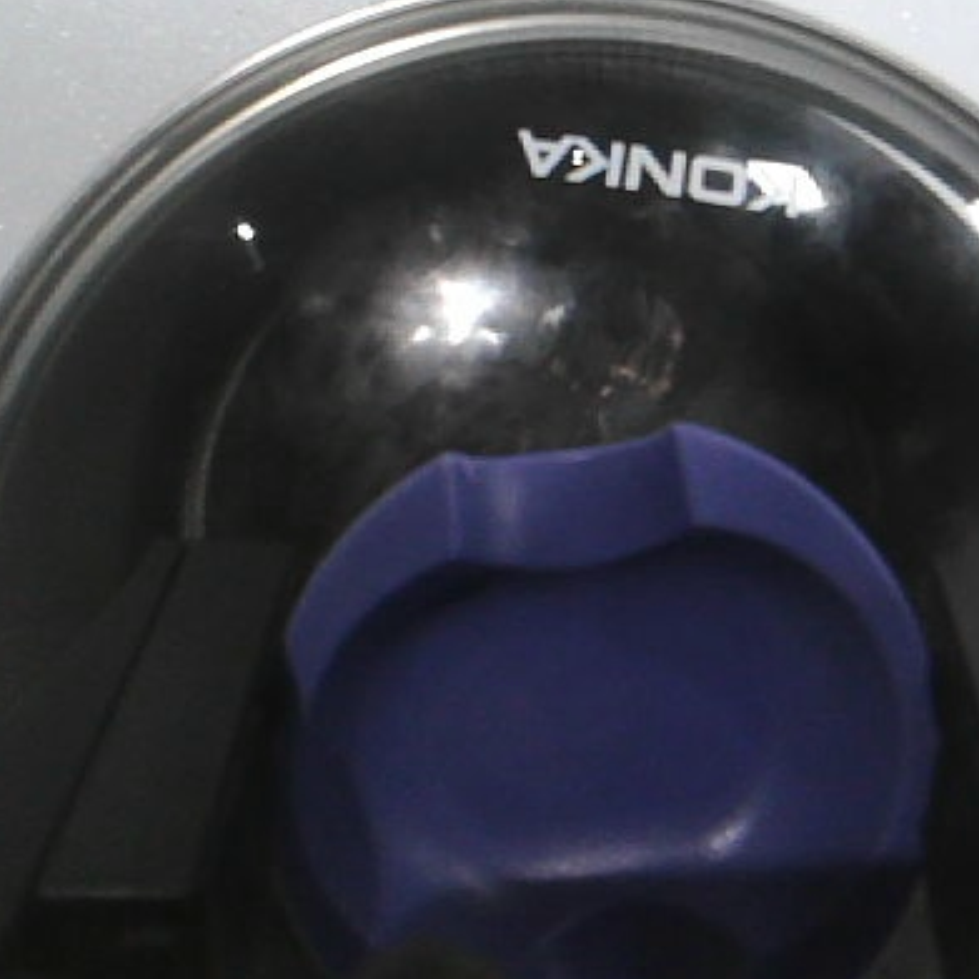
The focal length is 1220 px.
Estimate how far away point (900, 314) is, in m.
0.195
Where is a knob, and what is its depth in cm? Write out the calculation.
Position in the image: (607, 717)
Edge pixels: (291, 716), (935, 716)
Apparent span = 935 - 291 = 644 px
True span ≈ 5.0 cm
Distance from the camera = focal length × true span / apparent span = 1220 × 5.0 / 644 = 9.5 cm
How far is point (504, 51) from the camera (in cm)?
18.0
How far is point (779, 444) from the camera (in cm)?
21.4
